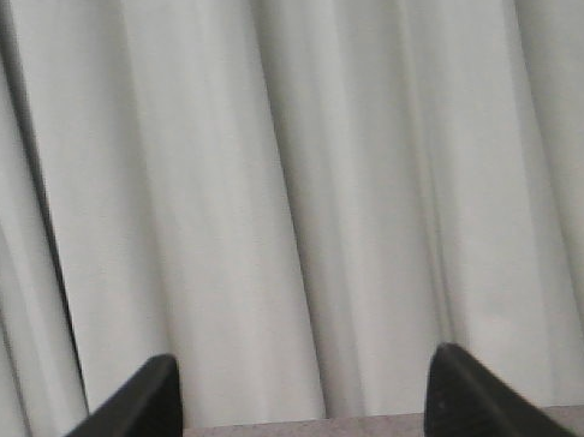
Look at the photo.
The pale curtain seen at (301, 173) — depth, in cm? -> 63.3
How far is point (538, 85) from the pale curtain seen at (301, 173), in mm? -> 256
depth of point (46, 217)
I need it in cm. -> 64.0
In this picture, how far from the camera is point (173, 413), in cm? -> 10.3
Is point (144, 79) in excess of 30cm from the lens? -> Yes
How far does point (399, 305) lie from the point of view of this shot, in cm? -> 62.5
